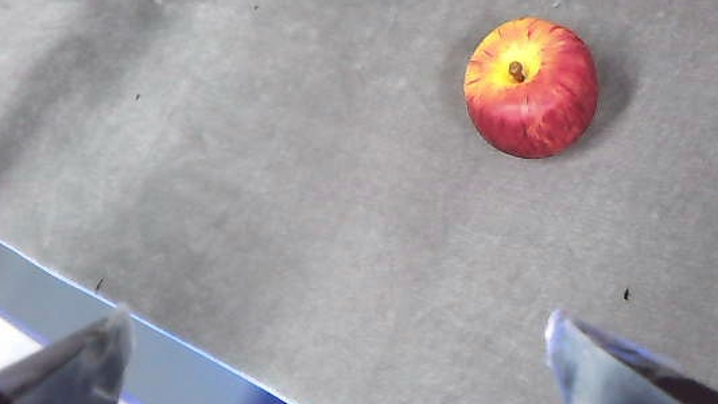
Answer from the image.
[request] How wide is the apple where the fingers would close on it, in inches? No need to be exact.
[reply] ~3in
